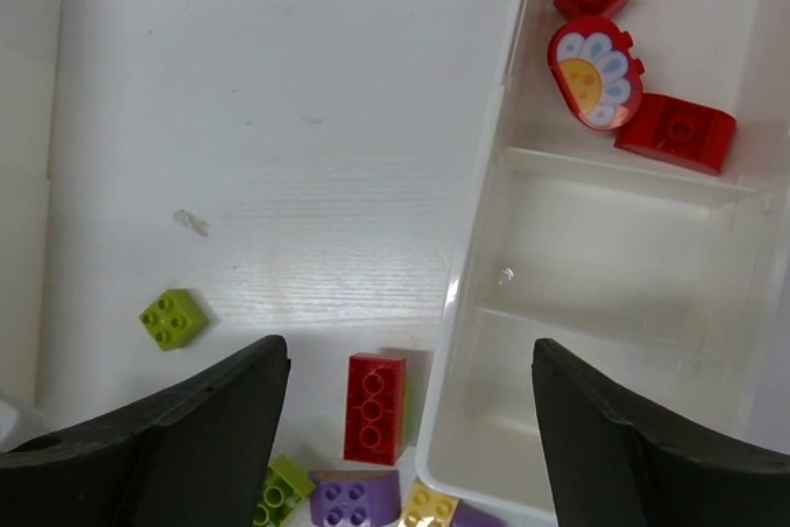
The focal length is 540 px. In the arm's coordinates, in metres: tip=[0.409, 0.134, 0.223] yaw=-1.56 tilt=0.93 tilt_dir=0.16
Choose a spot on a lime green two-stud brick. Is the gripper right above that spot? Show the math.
Lime green two-stud brick: at (175, 318)
Spot straight below the gripper: (477, 326)
Offset right in the picture ≈ -0.212 m
Offset up in the picture ≈ 0.003 m
Picture right, in the arm's axes = (cos(yaw), sin(yaw)) = (cos(-1.56), sin(-1.56)) = (0.011, -1.000)
Picture up, in the arm's axes = (-sin(yaw), cos(yaw)) = (1.000, 0.011)
Move = offset right · picture right + offset up · picture up = -0.212 · (0.011, -1.000) + 0.003 · (1.000, 0.011) = (0.001, 0.212) m
New position = tip + move = (0.409, 0.134) + (0.001, 0.212) = (0.410, 0.346) m
Length of the move = √(0.001² + 0.212²) = 0.212 m
Lined up (within 0.02 m)? 0.212 ≥ 0.02, so no
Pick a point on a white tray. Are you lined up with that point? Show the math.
White tray: at (617, 254)
Spot straight below the gripper: (477, 326)
Offset right in the picture ≈ 0.082 m
Offset up in the picture ≈ 0.043 m
Picture right, in the arm's axes = (cos(yaw), sin(yaw)) = (cos(-1.56), sin(-1.56)) = (0.011, -1.000)
Picture up, in the arm's axes = (-sin(yaw), cos(yaw)) = (1.000, 0.011)
Move = offset right · picture right + offset up · picture up = 0.082 · (0.011, -1.000) + 0.043 · (1.000, 0.011) = (0.044, -0.082) m
New position = tip + move = (0.409, 0.134) + (0.044, -0.082) = (0.453, 0.052) m
Length of the move = √(0.044² + (-0.082)²) = 0.093 m
Lined up (within 0.02 m)? 0.093 ≥ 0.02, so no
